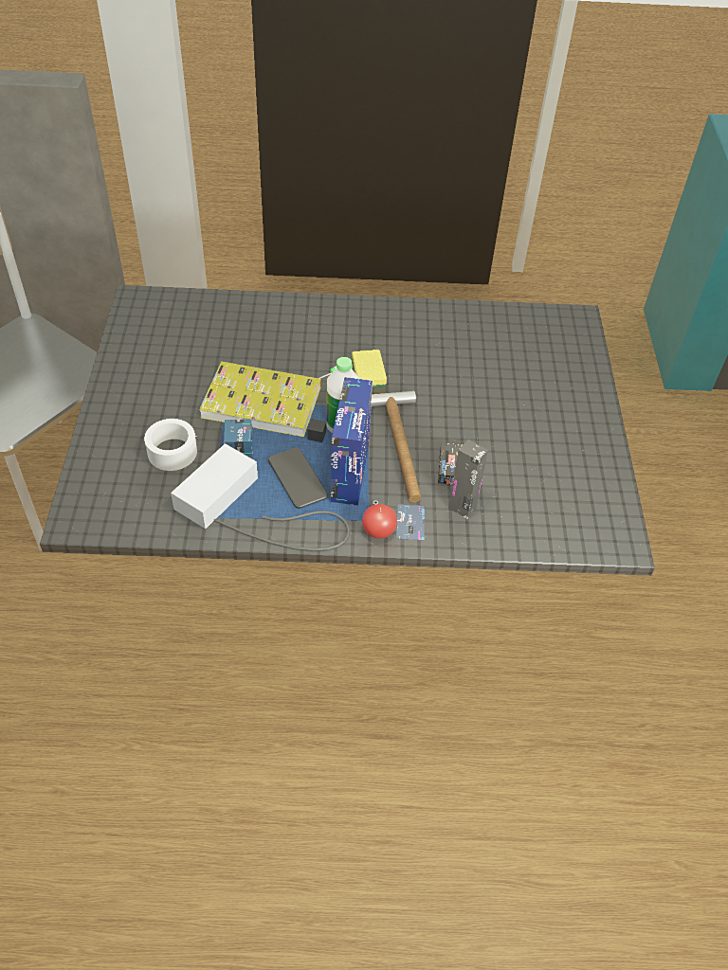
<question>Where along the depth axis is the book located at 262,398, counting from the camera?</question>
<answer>2.04 metres.</answer>
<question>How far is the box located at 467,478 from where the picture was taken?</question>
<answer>1.80 metres.</answer>
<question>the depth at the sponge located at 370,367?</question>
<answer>2.12 metres.</answer>
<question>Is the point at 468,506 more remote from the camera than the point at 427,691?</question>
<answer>Nope.</answer>
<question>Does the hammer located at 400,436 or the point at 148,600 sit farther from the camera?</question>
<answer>The point at 148,600.</answer>
